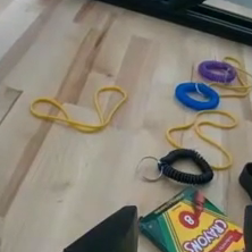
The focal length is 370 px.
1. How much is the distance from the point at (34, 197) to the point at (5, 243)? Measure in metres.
The real-world distance between the point at (34, 197) and the point at (5, 243) is approximately 0.047 m.
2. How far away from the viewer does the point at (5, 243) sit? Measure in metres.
In this image, the depth of the point at (5, 243) is roughly 0.267 m.
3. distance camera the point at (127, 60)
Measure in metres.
Seen from the camera, the point at (127, 60) lies at a depth of 0.496 m.
